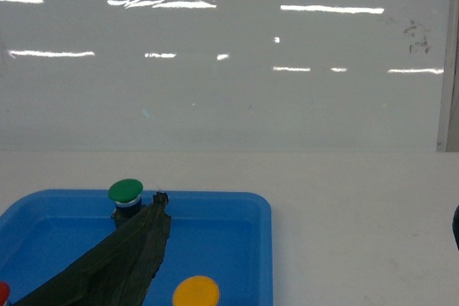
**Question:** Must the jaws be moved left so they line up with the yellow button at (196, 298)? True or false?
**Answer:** True.

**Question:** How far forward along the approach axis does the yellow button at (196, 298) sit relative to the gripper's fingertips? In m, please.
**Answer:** 0.104 m.

